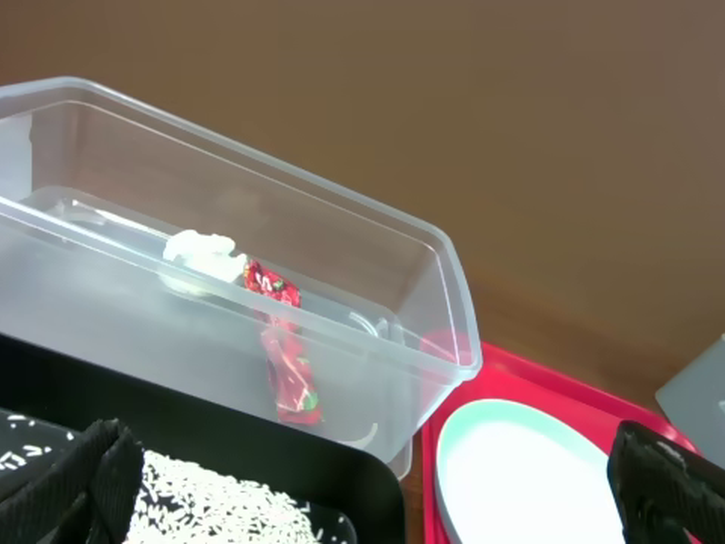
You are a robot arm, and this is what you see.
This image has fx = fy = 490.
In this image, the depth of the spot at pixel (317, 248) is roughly 41.7 cm.
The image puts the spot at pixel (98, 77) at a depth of 55.9 cm.
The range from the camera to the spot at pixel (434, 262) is 38.7 cm.
